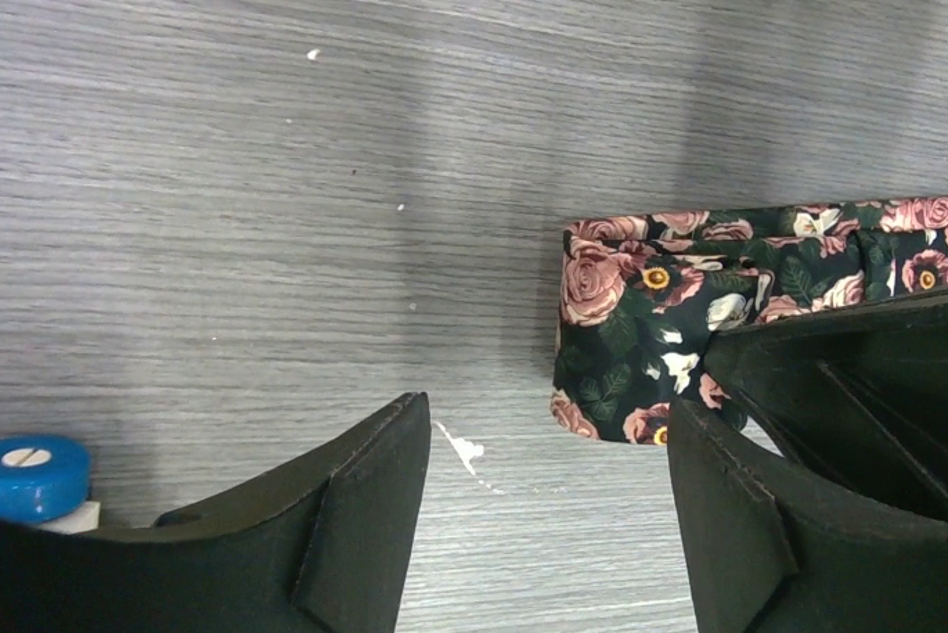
[request] whats the distance gripper tips -> the blue roll
(Unit: centimetres) Number only.
[reply] 13.6
